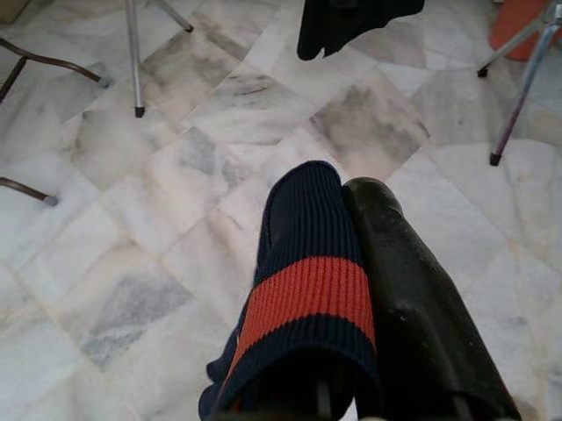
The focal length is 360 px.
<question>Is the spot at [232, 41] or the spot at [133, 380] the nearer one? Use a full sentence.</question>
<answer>Between the spot at [232, 41] and the spot at [133, 380], the one more in the foreground is the spot at [133, 380].</answer>
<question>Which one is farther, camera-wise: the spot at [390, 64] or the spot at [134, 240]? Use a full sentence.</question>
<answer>Given the spot at [390, 64] and the spot at [134, 240], the farther one from the lens is the spot at [390, 64].</answer>
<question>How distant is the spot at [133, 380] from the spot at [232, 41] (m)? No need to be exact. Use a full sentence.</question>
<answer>The real-world distance between the spot at [232, 41] and the spot at [133, 380] is approximately 1.09 m.</answer>
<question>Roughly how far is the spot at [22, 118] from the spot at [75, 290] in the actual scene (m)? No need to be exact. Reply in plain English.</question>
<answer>Straight-line distance, the spot at [22, 118] to the spot at [75, 290]: 0.63 m.</answer>
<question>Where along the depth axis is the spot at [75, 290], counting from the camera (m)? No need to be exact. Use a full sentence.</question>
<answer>Seen from the camera, the spot at [75, 290] lies at a depth of 0.84 m.</answer>
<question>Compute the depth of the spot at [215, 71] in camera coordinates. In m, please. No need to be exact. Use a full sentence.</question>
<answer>Seen from the camera, the spot at [215, 71] lies at a depth of 1.18 m.</answer>
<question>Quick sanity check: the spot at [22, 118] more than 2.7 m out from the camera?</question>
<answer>No.</answer>
